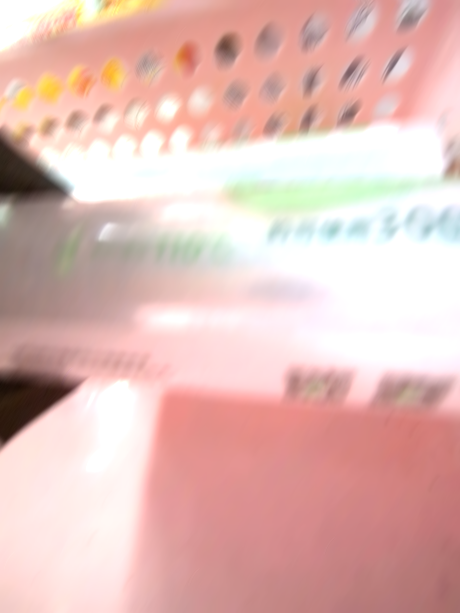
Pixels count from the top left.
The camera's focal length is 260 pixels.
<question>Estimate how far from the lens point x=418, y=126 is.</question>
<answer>Around 83 millimeters</answer>
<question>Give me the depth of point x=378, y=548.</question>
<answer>Around 92 millimeters</answer>
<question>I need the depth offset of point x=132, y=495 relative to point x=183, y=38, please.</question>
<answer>Around 22 millimeters</answer>
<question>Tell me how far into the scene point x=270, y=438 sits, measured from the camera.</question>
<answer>Around 108 millimeters</answer>
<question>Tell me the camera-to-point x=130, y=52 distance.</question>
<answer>Around 96 millimeters</answer>
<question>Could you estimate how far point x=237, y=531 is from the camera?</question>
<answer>Around 101 millimeters</answer>
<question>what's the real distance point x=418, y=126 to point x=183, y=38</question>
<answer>Around 86 millimeters</answer>
